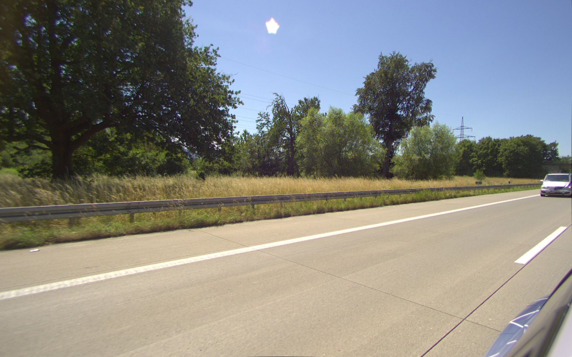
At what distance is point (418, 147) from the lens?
4046 cm

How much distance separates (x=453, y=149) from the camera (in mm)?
38562

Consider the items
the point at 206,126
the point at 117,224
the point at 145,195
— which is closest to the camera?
the point at 117,224

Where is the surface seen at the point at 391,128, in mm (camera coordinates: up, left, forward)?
(7796, -19095, 51547)

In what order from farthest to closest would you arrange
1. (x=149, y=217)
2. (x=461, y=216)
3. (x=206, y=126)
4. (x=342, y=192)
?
(x=206, y=126), (x=342, y=192), (x=461, y=216), (x=149, y=217)

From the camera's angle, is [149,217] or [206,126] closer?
[149,217]

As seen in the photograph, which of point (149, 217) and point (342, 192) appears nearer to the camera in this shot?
point (149, 217)

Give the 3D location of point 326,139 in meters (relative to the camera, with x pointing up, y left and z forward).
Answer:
(3.73, -4.90, 32.40)

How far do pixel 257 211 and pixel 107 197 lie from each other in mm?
4710

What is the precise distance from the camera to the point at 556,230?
797cm

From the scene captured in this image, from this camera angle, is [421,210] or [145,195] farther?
[421,210]

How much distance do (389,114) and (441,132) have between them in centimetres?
1394

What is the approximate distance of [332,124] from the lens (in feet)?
108

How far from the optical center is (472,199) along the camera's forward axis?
1827 centimetres

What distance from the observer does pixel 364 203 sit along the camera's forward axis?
1391 cm

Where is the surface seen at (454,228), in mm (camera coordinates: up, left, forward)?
(-1442, -4812, 8258)

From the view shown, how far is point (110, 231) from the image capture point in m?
7.14

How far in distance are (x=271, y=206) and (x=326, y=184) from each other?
5.08 m

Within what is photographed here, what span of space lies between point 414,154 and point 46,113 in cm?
3881

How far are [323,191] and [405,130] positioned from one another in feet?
157

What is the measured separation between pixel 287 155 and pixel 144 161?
74.0 feet

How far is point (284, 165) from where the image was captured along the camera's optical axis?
4721cm

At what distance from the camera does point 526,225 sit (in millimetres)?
8786
